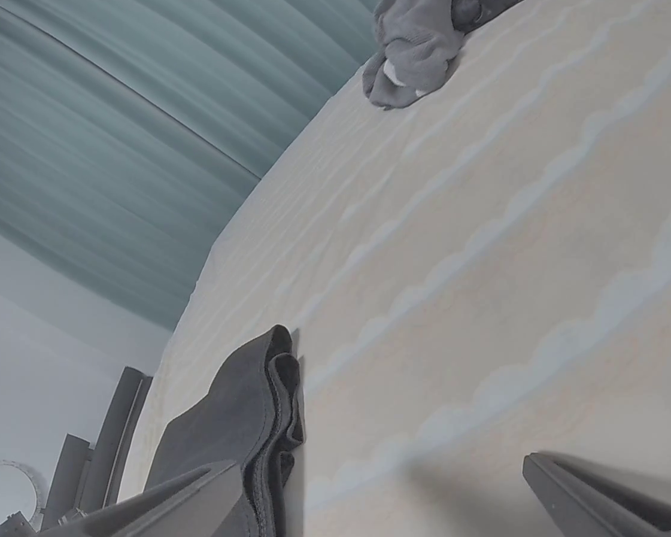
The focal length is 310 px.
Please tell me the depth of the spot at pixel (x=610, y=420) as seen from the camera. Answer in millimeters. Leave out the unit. 62
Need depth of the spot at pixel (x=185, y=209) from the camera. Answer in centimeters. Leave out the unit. 182
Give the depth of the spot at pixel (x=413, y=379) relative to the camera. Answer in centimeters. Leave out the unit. 13
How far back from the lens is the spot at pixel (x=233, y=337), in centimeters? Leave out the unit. 41
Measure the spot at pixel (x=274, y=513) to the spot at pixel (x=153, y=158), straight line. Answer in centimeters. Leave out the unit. 195
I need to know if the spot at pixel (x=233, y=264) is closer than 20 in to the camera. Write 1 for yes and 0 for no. 0
